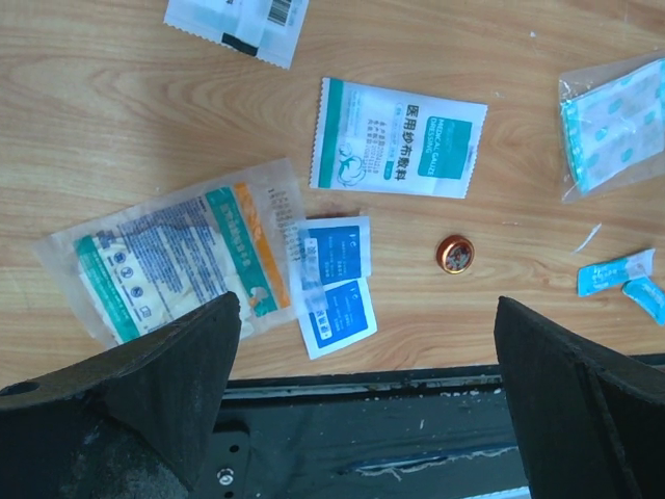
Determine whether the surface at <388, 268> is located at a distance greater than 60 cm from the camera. no
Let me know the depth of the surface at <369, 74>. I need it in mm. 245
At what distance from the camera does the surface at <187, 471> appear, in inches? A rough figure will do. 4
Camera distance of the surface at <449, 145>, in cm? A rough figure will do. 27
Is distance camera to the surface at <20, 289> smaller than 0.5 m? yes
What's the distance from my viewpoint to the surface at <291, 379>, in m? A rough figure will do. 0.31
